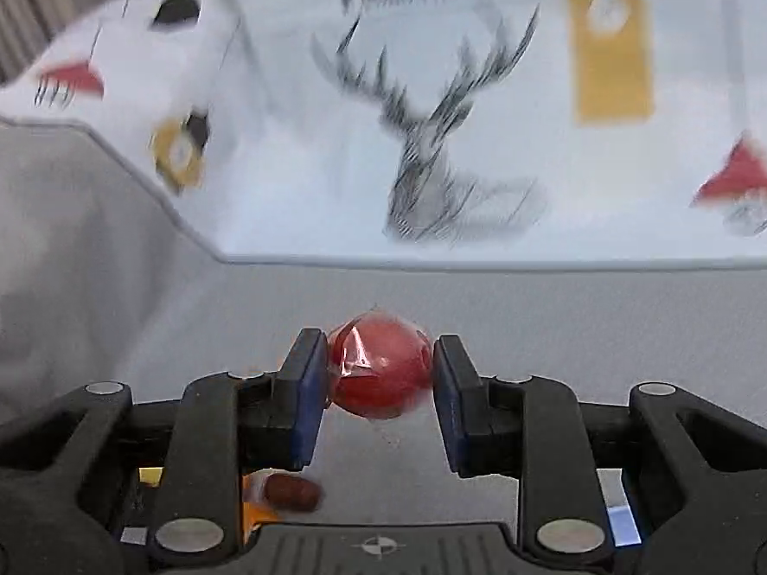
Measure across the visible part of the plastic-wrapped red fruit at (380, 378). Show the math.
Physical size ≈ 2.4 cm
Edges: (380, 311), (380, 418)
Apparent size = 418 − 311 = 107 px
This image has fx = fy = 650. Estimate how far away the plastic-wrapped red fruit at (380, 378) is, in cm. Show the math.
Distance = focal length × physical size / apparent size = 650 × 2.4 / 107 = 14.6 cm
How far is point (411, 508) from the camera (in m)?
0.32
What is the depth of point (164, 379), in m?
0.43
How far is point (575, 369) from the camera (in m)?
0.36
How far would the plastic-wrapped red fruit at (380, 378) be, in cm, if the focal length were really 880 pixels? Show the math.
Distance = focal length × physical size / apparent size = 880 × 2.4 / 107 = 19.7 cm
